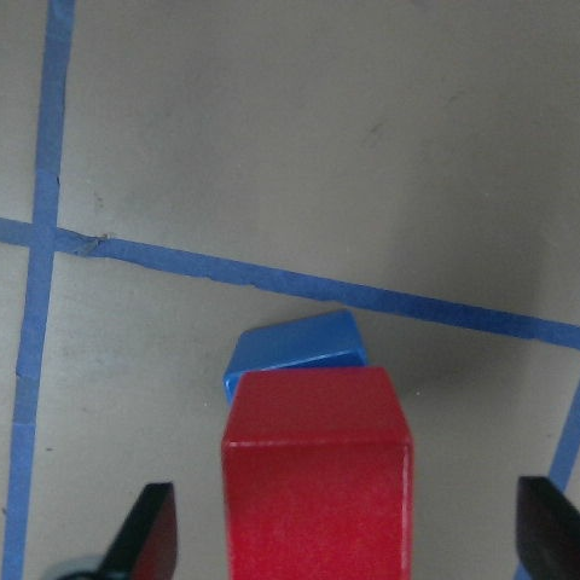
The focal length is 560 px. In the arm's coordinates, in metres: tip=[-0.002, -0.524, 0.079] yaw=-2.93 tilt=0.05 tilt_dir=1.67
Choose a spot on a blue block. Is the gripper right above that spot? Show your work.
Blue block: at (326, 341)
Where the gripper would land: (342, 492)
Gap right in the image ≈ -0.002 m
Gap up in the image ≈ 0.032 m
Image right, in the arm's axes = (cos(yaw), sin(yaw)) = (cos(-2.93), sin(-2.93)) = (-0.978, -0.210)
Image up, in the arm's axes = (-sin(yaw), cos(yaw)) = (0.210, -0.978)
Move = gap right × image right + gap up × image up = -0.002 × (-0.978, -0.210) + 0.032 × (0.210, -0.978) = (0.009, -0.031) m
Goal = tip + move = (-0.002, -0.524) + (0.009, -0.031) = (0.007, -0.555) m
Length of the move = √(0.009² + (-0.031)²) = 0.032 m
Lined up (within 0.02 m)? 0.032 ≥ 0.02, so no
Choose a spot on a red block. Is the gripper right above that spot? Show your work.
Red block: at (318, 447)
Where the gripper would land: (342, 492)
Gap right in the image ≈ -0.007 m
Gap up in the image ≈ 0.020 m
Image right, in the arm's axes = (cos(yaw), sin(yaw)) = (cos(-2.93), sin(-2.93)) = (-0.978, -0.210)
Image up, in the arm's axes = (-sin(yaw), cos(yaw)) = (0.210, -0.978)
Move = gap right × image right + gap up × image up = -0.007 × (-0.978, -0.210) + 0.020 × (0.210, -0.978) = (0.011, -0.018) m
Goal = tip + move = (-0.002, -0.524) + (0.011, -0.018) = (0.009, -0.542) m
Length of the move = √(0.011² + (-0.018)²) = 0.021 m
Lined up (within 0.02 m)? 0.021 ≥ 0.02, so no
